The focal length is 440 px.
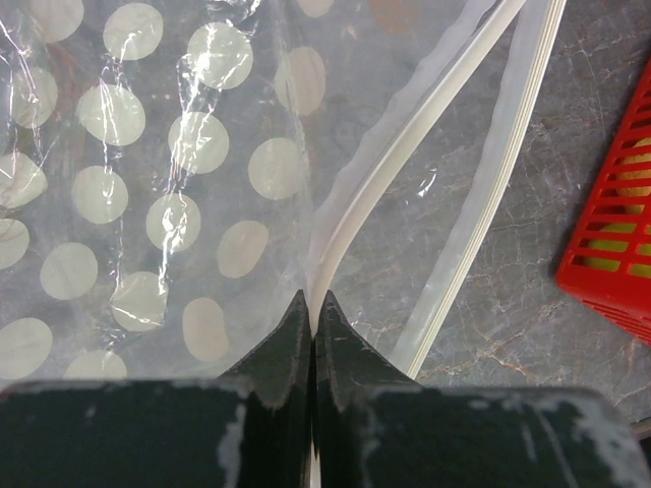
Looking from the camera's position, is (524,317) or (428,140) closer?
(428,140)

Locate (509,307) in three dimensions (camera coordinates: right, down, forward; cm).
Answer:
(14.2, 4.9, 34.0)

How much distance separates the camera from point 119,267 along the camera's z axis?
248 millimetres

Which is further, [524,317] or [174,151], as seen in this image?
[524,317]

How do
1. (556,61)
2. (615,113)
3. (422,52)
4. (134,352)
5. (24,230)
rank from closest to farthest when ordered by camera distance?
(24,230), (134,352), (422,52), (556,61), (615,113)

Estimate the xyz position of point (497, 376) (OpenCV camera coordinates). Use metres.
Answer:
(0.133, 0.103, 0.341)

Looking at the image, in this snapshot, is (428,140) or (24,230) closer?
(24,230)

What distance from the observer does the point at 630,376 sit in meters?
0.392

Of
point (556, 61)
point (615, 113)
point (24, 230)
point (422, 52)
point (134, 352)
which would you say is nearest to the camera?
point (24, 230)

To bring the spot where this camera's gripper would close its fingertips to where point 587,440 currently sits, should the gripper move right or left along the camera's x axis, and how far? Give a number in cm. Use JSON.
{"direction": "right", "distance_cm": 2.2}

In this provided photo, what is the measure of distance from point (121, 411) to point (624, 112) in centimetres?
44.5

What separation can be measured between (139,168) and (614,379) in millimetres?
418

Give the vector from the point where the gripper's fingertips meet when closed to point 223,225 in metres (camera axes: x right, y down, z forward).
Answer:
(-0.058, -0.030, 0.115)

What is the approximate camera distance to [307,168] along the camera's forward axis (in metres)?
0.280

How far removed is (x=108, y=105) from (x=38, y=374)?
154 mm

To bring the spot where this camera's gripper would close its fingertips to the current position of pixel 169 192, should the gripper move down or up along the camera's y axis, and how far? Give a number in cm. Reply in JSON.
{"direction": "up", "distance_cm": 4.9}

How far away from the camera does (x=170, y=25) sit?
0.247m

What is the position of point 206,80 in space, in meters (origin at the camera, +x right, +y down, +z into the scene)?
(-0.070, -0.096, 0.256)

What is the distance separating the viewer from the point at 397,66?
296 millimetres

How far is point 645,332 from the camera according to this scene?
330 millimetres

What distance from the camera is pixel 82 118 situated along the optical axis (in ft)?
0.779

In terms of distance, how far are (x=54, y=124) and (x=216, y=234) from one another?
0.340ft

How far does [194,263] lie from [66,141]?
3.76 inches

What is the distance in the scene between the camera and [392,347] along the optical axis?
0.308 m

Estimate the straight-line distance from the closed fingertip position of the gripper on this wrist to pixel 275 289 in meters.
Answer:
0.125

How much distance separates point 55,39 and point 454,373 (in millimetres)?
329

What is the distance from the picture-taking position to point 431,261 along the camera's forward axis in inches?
12.37
